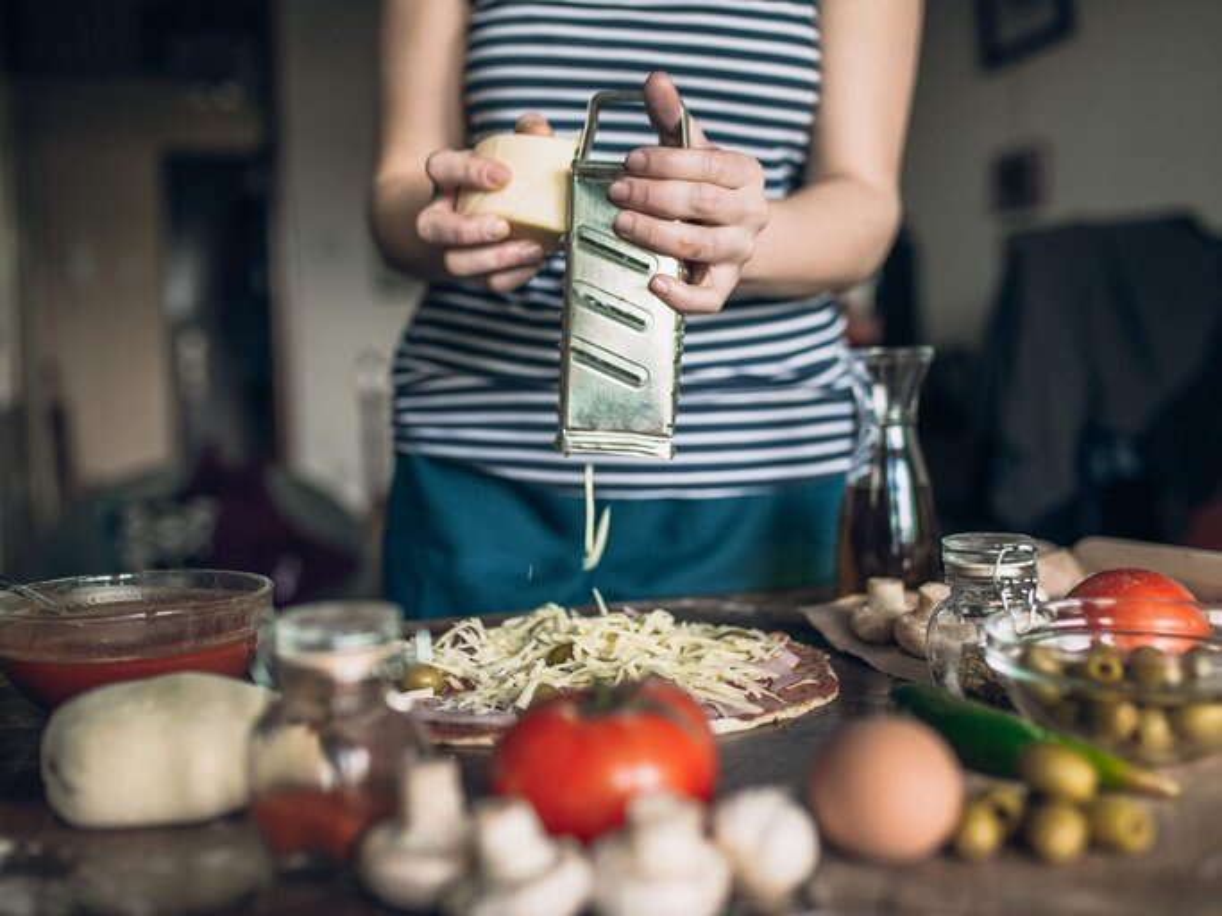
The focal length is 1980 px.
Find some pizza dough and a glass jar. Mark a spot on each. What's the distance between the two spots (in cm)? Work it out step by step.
Pizza dough: at (151, 752), depth ≈ 98.4 cm
Glass jar: at (330, 732), depth ≈ 91.4 cm
Gap across the image ≈ 10.1 cm
Depth gap = 98.4 - 91.4 = 7.0 cm
Distance = sqrt(gap across the image^2 + depth gap^2) = sqrt(10.1^2 + 7.0^2) = 12.3 cm
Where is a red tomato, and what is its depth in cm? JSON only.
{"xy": [605, 755], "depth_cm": 90.8}
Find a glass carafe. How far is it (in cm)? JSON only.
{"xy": [888, 474], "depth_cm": 144.3}
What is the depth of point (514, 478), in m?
1.590
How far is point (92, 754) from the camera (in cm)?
98.4
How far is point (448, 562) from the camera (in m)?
1.580
